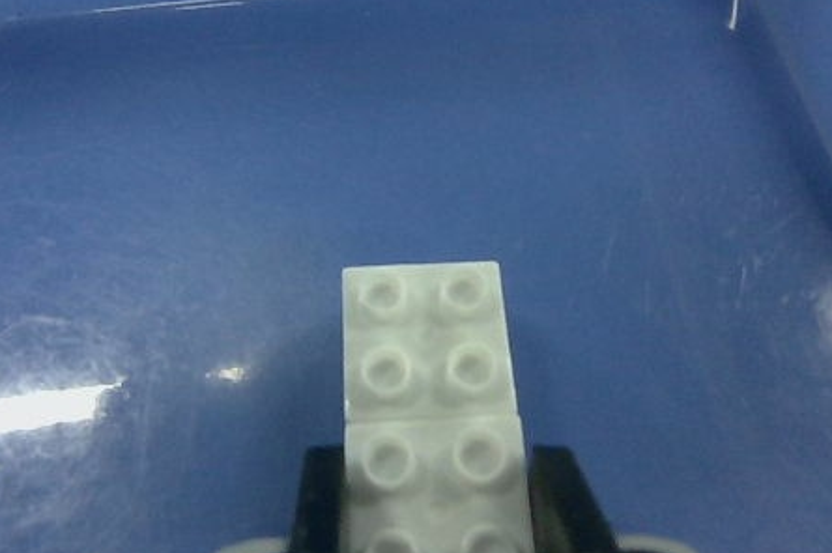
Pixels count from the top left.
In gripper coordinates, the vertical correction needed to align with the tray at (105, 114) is 72 mm up.
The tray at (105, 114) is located 131 mm from the end effector's fingertips.
